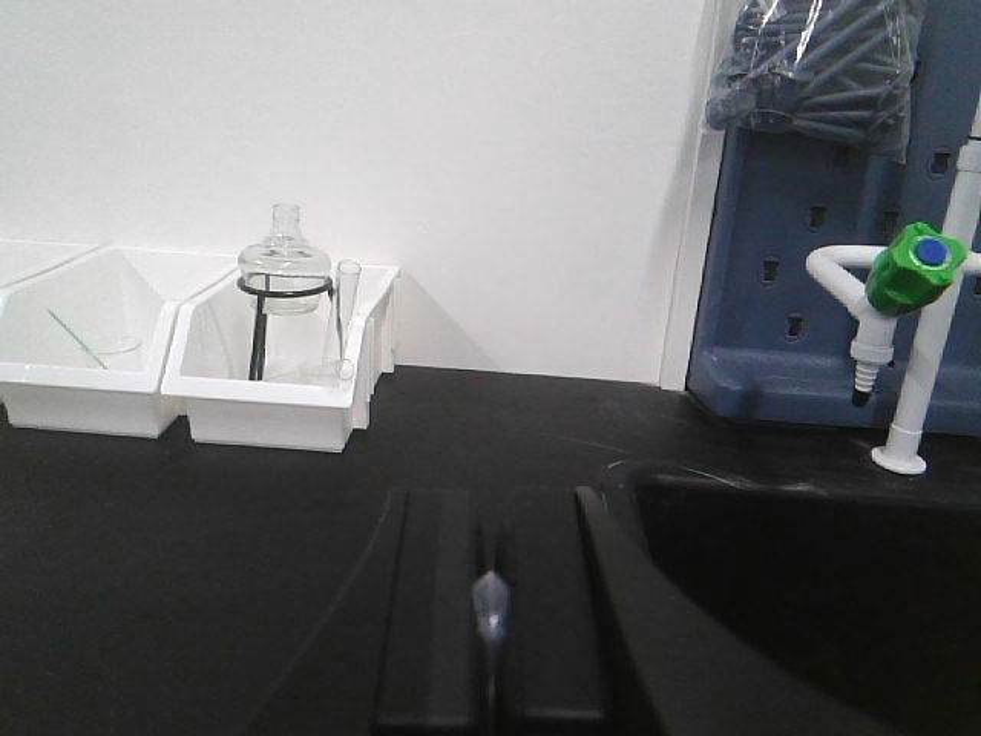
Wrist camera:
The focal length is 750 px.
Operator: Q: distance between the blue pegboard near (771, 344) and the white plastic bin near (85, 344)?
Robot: 0.69 metres
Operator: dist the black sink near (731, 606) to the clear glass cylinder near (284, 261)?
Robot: 0.49 metres
